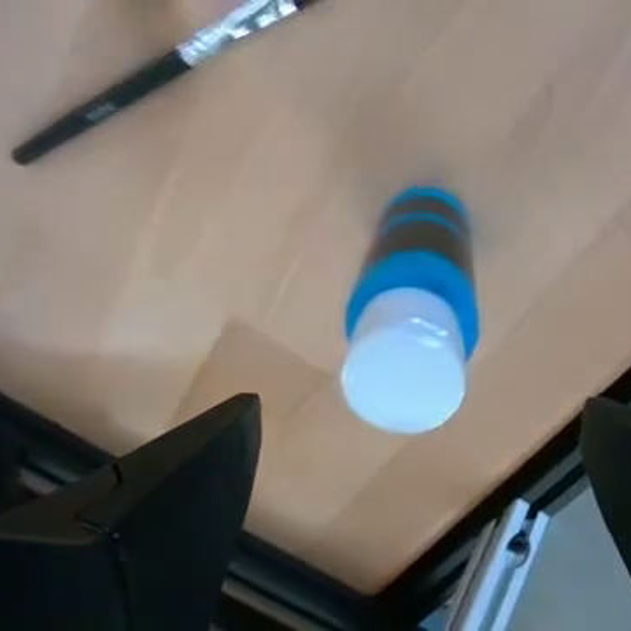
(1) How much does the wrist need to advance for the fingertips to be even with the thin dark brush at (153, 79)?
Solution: 11.1 centimetres
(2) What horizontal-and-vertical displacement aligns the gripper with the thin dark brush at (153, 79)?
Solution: left by 8.3 centimetres, then up by 6.7 centimetres
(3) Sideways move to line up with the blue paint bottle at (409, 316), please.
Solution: left by 0.1 centimetres
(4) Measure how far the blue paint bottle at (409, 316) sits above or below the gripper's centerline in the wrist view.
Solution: up by 1.5 centimetres
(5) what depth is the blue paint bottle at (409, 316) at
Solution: 12.0 centimetres
